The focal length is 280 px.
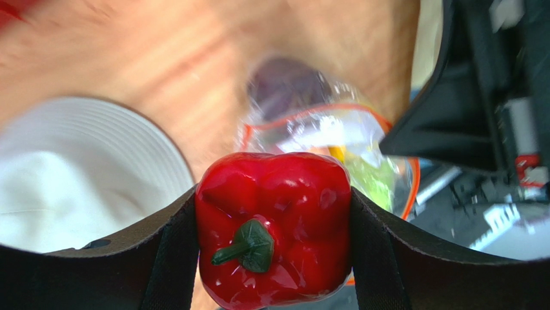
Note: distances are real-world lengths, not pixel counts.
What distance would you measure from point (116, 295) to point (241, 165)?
65 mm

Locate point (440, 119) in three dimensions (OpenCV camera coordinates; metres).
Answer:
(0.093, -0.022, 0.161)

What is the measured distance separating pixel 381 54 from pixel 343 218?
0.288 metres

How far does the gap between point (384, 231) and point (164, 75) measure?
11.66 inches

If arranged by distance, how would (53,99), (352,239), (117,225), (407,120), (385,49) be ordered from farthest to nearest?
(385,49) → (53,99) → (117,225) → (407,120) → (352,239)

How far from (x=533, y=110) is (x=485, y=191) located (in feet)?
1.114

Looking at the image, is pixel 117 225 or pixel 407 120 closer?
pixel 407 120

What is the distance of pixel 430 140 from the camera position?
6.85 inches

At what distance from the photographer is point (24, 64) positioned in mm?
288

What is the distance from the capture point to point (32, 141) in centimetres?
23.0

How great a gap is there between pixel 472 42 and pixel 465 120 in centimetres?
5.3

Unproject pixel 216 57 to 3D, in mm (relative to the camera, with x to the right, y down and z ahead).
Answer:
(-72, -114, 316)

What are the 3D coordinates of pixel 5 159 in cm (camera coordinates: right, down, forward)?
(-20.9, 0.2, 21.1)

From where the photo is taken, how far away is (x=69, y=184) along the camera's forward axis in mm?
225

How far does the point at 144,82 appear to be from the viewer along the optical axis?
30.8cm

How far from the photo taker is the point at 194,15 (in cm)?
30.6

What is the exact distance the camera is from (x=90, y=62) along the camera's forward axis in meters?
0.297

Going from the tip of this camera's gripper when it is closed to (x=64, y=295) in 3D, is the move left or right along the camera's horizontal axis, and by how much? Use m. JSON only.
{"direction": "left", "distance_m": 0.039}

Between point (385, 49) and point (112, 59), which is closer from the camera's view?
point (112, 59)

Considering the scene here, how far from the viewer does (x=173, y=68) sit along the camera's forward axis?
0.311 metres

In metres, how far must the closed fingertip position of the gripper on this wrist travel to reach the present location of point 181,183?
0.203

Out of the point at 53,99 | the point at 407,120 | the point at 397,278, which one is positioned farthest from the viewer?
the point at 53,99

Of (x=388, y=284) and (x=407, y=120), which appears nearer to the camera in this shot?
(x=388, y=284)

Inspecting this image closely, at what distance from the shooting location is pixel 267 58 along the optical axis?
0.325 meters

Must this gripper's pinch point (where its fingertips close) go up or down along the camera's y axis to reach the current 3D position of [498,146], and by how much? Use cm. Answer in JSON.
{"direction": "up", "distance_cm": 2.4}

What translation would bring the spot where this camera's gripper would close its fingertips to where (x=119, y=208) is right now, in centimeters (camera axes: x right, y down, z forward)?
(-13.9, 2.6, 9.4)

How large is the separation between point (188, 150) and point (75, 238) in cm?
14.1
